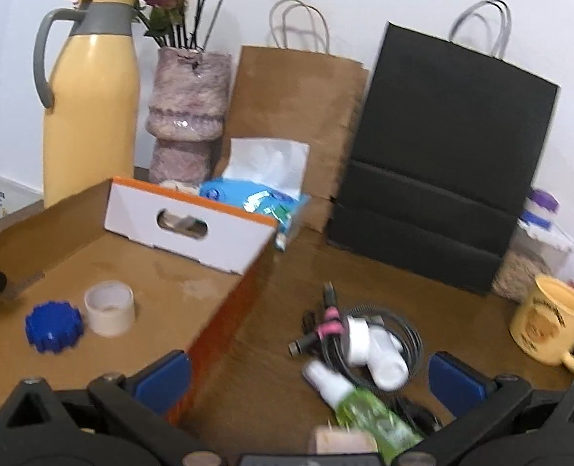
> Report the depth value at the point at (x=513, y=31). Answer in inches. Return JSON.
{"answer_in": 17.4}
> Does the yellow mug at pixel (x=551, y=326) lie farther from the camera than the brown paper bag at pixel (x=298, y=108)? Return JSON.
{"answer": false}
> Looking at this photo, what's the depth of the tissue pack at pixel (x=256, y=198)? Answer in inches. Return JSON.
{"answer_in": 18.9}
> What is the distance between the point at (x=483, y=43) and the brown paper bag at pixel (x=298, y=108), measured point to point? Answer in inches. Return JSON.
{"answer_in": 12.8}
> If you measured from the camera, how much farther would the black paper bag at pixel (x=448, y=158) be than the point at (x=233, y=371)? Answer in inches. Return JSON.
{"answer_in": 6.8}
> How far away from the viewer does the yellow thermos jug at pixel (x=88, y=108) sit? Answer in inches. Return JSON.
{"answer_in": 15.4}
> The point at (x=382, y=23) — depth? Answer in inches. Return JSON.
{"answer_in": 20.0}
